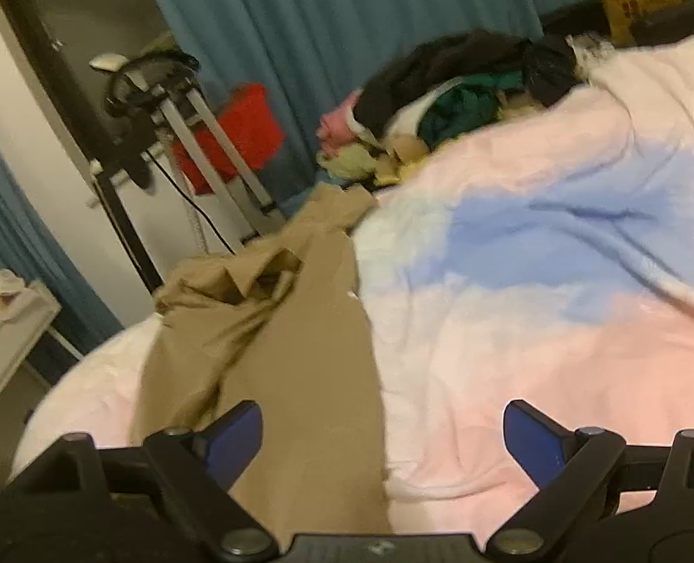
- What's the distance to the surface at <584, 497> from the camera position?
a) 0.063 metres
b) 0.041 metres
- a
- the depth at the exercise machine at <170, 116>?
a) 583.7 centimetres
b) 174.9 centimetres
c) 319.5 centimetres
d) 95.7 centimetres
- d
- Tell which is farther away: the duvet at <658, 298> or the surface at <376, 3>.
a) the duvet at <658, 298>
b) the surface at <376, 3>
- b
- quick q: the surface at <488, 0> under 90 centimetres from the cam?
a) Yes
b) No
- b
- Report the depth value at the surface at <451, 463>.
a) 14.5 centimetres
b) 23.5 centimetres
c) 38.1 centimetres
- b
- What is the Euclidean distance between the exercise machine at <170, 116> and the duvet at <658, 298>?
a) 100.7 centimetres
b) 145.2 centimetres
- a
